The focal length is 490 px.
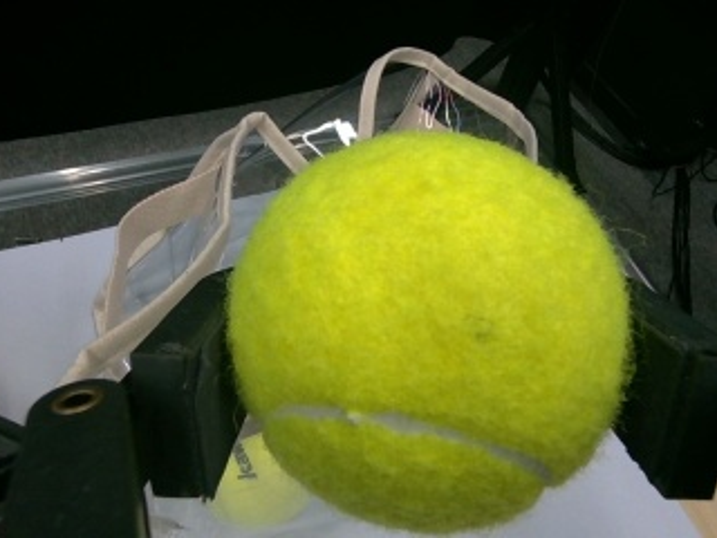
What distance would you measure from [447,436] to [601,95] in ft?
5.534

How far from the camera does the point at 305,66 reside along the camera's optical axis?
1.354 meters

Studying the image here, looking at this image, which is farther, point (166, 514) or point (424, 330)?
point (166, 514)

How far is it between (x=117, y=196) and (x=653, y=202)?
1483 millimetres

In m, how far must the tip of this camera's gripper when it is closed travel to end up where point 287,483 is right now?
0.202

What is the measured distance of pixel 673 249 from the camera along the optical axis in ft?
4.316

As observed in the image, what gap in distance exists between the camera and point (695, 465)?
0.070m

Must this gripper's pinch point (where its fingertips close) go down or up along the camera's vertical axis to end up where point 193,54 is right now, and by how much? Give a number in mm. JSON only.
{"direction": "up", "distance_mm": 541}

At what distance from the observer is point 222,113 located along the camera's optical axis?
140.2 cm

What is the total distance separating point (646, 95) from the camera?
4.505ft

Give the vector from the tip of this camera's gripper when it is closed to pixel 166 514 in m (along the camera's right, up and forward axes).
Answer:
(-0.132, -0.148, 0.195)

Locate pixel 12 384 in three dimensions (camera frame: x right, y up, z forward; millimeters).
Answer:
(-239, -80, 341)

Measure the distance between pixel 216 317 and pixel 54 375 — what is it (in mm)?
334

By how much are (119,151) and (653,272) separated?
145.0cm

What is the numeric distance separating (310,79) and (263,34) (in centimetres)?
19.5

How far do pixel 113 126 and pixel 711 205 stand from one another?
5.687 ft

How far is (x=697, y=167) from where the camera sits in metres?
1.492

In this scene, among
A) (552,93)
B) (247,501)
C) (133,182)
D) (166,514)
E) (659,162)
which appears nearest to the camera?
(247,501)

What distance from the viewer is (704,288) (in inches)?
49.43

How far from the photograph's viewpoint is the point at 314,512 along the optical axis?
0.318 metres

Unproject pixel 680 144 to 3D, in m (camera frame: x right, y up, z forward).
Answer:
(0.964, 0.373, 1.420)

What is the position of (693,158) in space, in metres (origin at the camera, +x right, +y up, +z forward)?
(1.045, 0.346, 1.476)

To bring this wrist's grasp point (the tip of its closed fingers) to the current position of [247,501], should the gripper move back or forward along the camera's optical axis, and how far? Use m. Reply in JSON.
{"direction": "forward", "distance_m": 0.153}

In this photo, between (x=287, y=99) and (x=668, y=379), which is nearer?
(x=668, y=379)

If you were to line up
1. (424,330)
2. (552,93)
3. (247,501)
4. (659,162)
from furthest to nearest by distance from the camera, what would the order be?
(659,162), (552,93), (247,501), (424,330)

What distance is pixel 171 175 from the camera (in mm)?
1277

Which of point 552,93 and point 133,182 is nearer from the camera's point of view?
point 133,182
